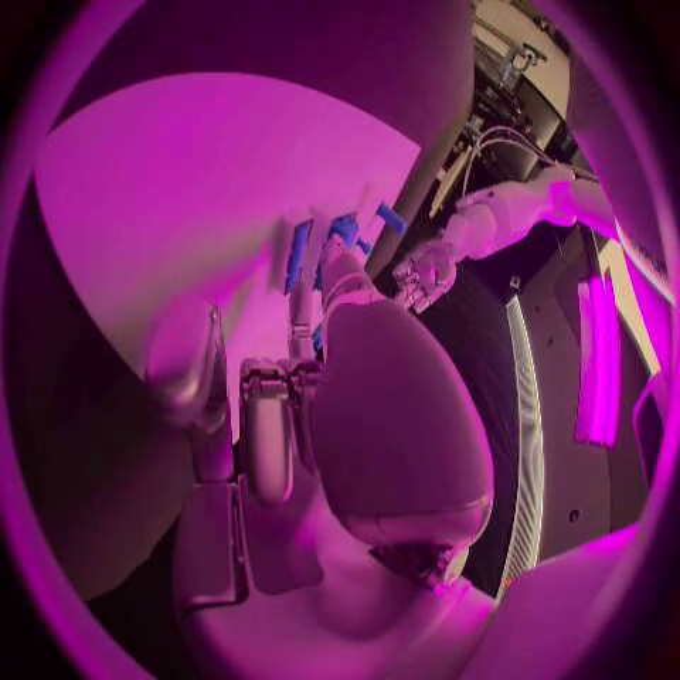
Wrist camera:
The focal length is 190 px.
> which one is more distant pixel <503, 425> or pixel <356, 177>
pixel <503, 425>
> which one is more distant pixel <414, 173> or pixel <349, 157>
pixel <414, 173>
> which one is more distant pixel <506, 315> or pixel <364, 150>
pixel <506, 315>
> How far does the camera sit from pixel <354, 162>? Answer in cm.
13.8 centimeters
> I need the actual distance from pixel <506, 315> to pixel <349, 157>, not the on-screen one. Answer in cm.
268.6 centimeters
